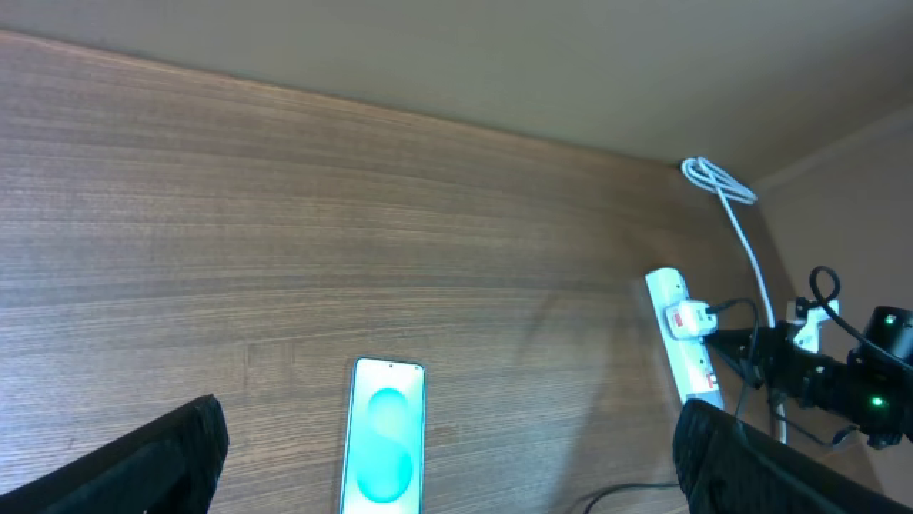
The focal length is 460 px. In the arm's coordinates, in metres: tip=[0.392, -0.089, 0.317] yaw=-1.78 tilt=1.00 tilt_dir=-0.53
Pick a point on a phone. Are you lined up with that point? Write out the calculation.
Phone: at (385, 440)
Spot straight below the gripper: (264, 470)
Error right in the picture ~ 0.095 m
Error up in the picture ~ 0.027 m
Picture right, in the arm's axes = (cos(yaw), sin(yaw)) = (cos(-1.78), sin(-1.78)) = (-0.208, -0.978)
Picture up, in the arm's axes = (-sin(yaw), cos(yaw)) = (0.978, -0.208)
Move = error right * picture right + error up * picture up = 0.095 * (-0.208, -0.978) + 0.027 * (0.978, -0.208) = (0.007, -0.099) m
Target = tip + move = (0.392, -0.089) + (0.007, -0.099) = (0.399, -0.188) m
Length of the move = sqrt(0.007**2 + (-0.099)**2) = 0.099 m
Lined up (within 0.02 m)? 0.099 >= 0.02, so no
